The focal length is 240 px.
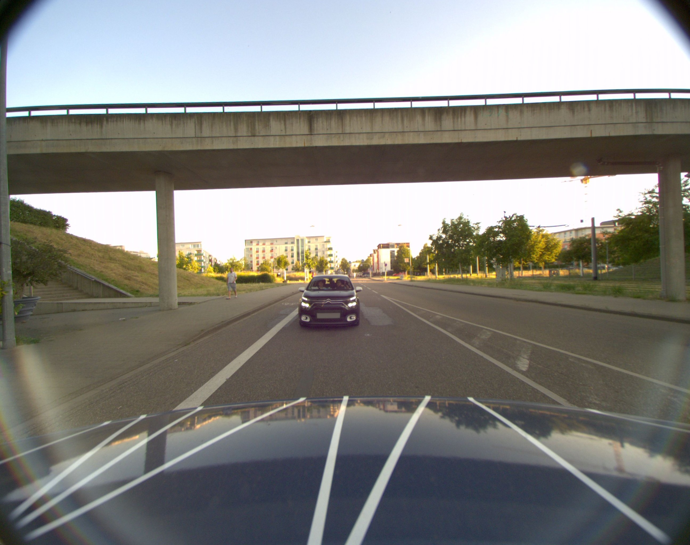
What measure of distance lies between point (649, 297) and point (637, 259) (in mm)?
19808

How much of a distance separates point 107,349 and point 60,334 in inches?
116

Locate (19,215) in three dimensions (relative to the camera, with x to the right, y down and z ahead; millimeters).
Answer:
(-23430, -4243, 17357)

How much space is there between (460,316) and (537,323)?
2177 millimetres

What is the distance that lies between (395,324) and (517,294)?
11.4m

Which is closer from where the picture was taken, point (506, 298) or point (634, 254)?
point (506, 298)

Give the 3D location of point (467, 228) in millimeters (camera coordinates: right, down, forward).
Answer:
(13125, -5049, 26308)

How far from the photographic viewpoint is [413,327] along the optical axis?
7.11 m

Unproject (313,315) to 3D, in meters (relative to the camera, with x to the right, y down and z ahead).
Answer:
(-0.82, 1.03, 6.13)

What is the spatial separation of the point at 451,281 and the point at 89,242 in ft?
117

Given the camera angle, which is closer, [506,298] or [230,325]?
[230,325]

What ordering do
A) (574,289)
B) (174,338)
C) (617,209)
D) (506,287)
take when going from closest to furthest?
(174,338) → (574,289) → (506,287) → (617,209)

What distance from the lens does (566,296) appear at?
12661mm

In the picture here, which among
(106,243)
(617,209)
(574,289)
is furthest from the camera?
(617,209)

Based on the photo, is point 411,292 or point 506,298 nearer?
point 506,298

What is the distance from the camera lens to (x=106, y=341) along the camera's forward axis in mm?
5823

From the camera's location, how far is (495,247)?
19827mm

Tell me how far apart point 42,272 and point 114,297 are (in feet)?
20.6

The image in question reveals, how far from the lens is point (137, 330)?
6958 mm

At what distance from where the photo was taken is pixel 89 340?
593 centimetres

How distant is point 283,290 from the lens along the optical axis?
68.5 feet

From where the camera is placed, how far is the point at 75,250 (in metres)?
17.9

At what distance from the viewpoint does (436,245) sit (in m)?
29.3
